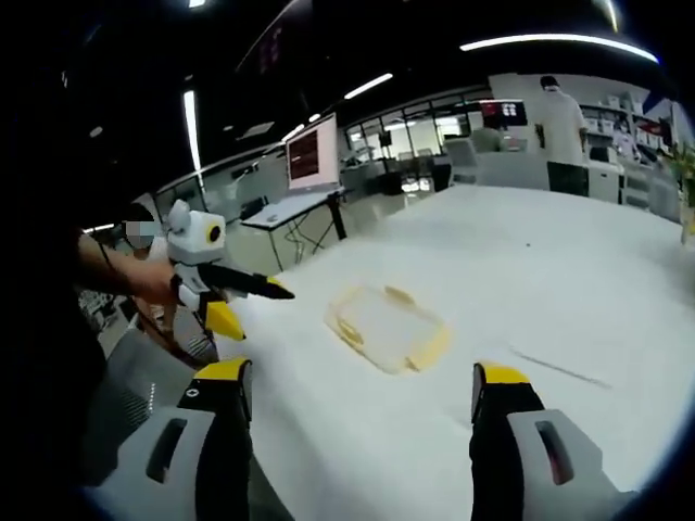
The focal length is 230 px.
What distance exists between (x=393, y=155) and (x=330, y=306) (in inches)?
213.59

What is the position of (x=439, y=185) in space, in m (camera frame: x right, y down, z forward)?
(1.648, -1.589, 4.175)

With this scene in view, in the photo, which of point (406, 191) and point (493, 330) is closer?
point (493, 330)

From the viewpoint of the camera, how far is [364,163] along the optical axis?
4967 millimetres

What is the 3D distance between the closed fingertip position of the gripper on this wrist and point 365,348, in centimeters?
17.4

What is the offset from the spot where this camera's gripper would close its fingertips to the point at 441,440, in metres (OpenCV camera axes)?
(0.068, 0.107, 0.031)

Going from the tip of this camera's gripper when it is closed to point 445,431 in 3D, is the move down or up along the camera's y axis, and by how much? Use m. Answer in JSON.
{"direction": "down", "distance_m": 0.102}

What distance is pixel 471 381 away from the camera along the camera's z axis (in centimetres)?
20.4

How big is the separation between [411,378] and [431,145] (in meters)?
5.63

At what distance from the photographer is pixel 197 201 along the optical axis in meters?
4.68

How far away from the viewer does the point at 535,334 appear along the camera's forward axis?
21.9 centimetres

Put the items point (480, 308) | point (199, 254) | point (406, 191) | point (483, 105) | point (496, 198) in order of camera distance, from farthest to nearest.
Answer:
point (406, 191)
point (483, 105)
point (496, 198)
point (480, 308)
point (199, 254)

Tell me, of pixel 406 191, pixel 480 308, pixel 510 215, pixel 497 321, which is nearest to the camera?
pixel 497 321

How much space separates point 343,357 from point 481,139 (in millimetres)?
2473

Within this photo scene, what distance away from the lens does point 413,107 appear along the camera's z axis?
462.5cm

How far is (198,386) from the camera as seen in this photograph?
0.07 metres

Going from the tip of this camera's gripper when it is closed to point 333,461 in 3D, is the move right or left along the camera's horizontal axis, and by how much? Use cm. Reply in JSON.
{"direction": "left", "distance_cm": 3.3}

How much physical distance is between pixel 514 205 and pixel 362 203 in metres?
4.21

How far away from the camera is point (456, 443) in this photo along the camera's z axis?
0.15m

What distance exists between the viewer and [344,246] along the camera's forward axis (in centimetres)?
65.4

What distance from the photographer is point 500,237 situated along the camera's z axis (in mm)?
469

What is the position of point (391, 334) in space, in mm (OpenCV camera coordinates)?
(49, 96, 306)

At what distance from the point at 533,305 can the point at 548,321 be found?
0.04m

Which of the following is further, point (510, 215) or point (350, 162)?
point (350, 162)

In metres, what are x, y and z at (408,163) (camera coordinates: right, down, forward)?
(1.185, -2.286, 4.734)

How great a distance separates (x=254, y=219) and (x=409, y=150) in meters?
5.25
